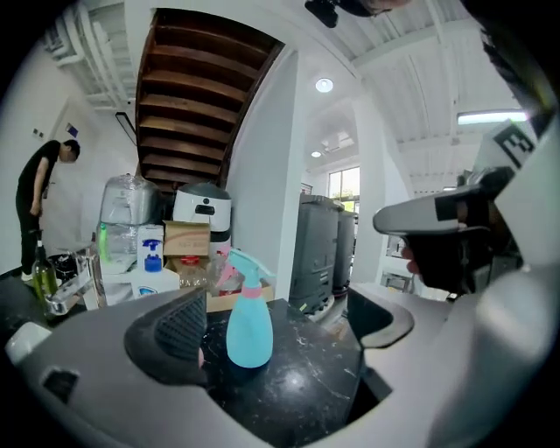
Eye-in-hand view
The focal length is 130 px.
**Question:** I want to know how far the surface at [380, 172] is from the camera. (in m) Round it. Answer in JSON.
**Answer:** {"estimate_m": 0.90}

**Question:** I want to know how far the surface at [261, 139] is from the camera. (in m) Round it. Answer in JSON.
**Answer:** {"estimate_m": 0.96}

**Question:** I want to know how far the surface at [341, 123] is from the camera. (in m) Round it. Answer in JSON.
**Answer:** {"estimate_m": 4.11}

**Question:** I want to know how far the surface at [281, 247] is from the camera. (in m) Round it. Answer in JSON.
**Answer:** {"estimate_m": 0.62}

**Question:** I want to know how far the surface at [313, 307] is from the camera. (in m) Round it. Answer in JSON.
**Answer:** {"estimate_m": 0.89}

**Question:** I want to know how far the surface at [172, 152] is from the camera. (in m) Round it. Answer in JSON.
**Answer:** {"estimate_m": 1.33}

